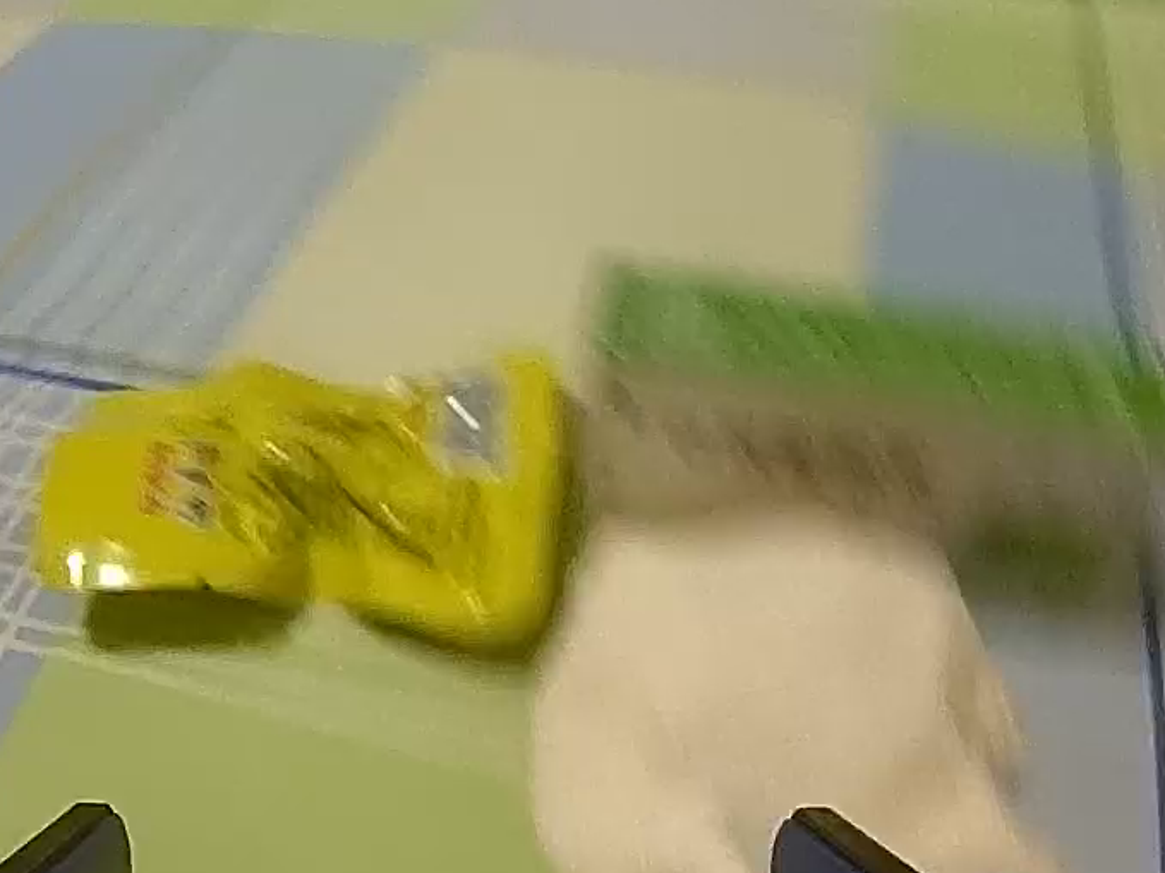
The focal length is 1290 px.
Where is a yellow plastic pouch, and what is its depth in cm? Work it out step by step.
Pixel: (410, 499)
Edges: (51, 458), (561, 507)
Span in the image = √((561 − 51)² + (507 − 458)²) = 512 px
Actual span ≈ 10.6 cm
Depth = focal length × actual span / span in the image = 1290 × 10.6 / 512 = 26.7 cm
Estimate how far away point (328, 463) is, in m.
0.27
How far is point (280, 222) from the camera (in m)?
0.35
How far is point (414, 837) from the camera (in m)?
0.23
